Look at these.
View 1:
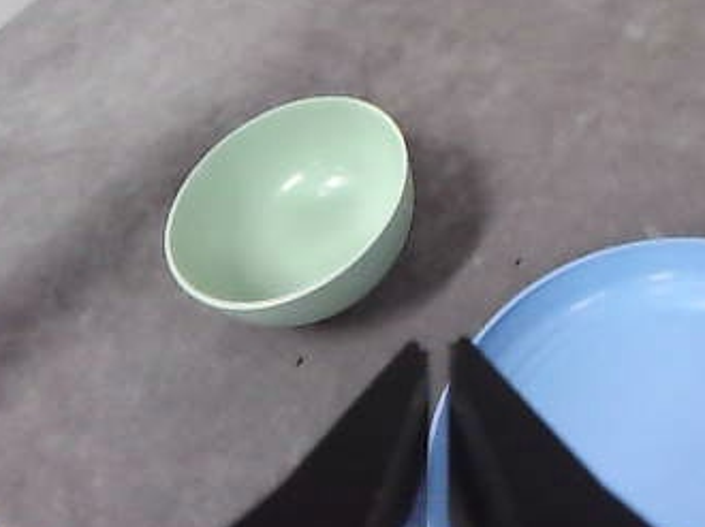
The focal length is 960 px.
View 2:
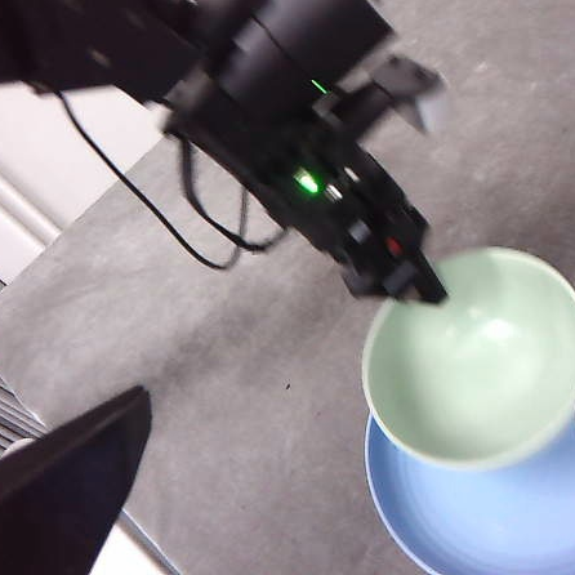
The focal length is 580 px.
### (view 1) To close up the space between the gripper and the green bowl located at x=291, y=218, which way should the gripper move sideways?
Left.

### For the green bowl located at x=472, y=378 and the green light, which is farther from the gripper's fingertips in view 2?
The green bowl.

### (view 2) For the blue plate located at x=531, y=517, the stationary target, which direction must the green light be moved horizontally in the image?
Right.

